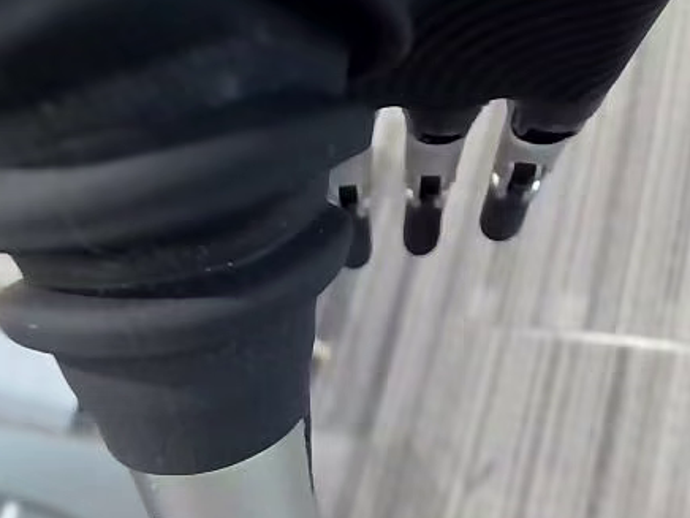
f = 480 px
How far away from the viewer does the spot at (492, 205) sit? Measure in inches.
I'd estimate 6.5 inches.
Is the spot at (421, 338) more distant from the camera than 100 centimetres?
No.
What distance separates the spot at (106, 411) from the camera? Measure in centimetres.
Roughly 6.4 centimetres from the viewpoint.
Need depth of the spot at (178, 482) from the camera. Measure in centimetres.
I'd say 6.9 centimetres.
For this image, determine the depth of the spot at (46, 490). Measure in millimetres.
The depth is 372 millimetres.
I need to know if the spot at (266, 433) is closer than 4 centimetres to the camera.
No.
